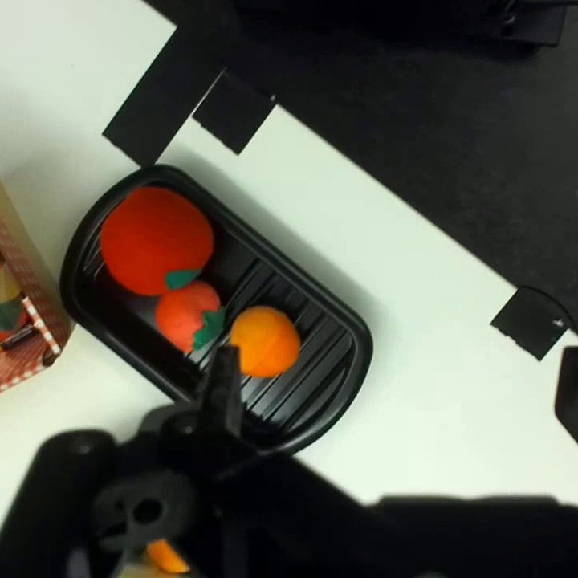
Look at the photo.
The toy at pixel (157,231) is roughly 7.9 cm across.
